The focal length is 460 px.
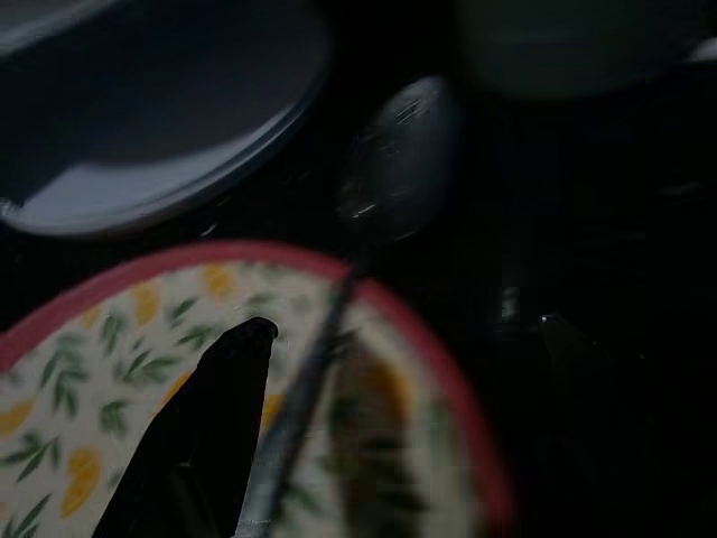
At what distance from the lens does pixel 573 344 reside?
93mm

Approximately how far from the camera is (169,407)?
7.7cm

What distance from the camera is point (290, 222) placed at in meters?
0.209

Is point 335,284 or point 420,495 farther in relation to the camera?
point 335,284

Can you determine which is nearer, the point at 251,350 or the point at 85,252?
the point at 251,350

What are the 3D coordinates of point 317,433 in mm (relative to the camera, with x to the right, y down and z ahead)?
(-14, 52, 141)

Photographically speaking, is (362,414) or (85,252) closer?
(362,414)

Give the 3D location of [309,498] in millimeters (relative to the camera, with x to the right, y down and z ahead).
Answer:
(-16, 67, 131)

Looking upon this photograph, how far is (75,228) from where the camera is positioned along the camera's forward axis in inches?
9.22

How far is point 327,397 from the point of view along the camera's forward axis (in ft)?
0.482

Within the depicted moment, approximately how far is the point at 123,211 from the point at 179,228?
31 millimetres

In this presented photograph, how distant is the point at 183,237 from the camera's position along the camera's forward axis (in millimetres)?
223

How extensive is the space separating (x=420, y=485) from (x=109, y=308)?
15.3 centimetres

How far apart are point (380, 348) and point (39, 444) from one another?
133mm

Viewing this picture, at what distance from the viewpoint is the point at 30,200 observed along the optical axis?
0.247m

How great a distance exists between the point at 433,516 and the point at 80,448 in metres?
0.128

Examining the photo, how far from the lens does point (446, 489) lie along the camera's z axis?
12.2 centimetres
